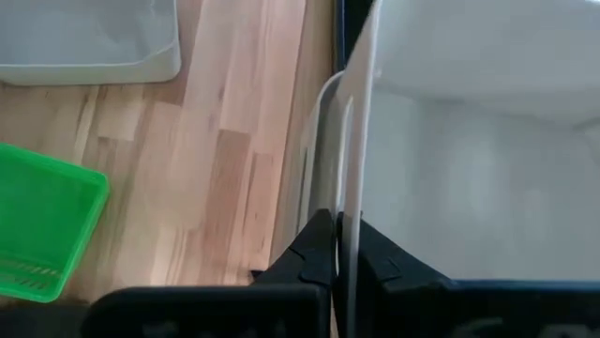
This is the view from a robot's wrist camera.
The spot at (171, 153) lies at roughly 34.2 cm from the camera.
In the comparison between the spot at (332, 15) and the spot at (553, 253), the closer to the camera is the spot at (553, 253).
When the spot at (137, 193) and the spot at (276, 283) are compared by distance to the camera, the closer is the spot at (276, 283).
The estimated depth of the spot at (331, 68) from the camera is 24.2 cm.
